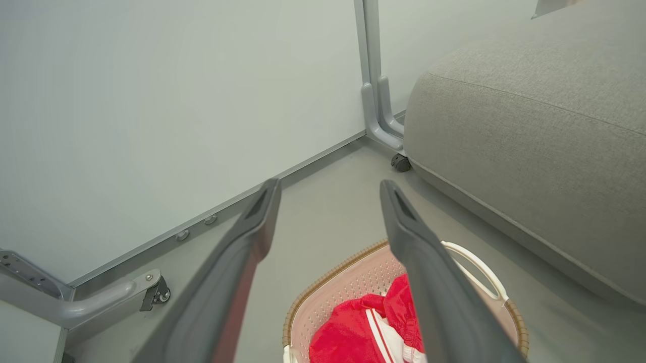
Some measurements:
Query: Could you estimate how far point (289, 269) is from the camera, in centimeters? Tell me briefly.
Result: Point (289, 269) is at a depth of 59.0 cm.
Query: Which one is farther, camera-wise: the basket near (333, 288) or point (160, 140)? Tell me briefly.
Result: As for the basket near (333, 288) and point (160, 140), the farther away is point (160, 140).
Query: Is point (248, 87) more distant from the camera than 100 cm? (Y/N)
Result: N
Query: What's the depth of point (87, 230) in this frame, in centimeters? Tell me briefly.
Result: Relative to the camera, point (87, 230) sits at a depth of 54.7 cm.
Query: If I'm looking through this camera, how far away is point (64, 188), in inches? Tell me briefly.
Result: Measured from the camera, point (64, 188) is 19.2 in away.
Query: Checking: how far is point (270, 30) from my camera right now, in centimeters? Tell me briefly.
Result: Looking through the camera, point (270, 30) is about 56.2 cm away.
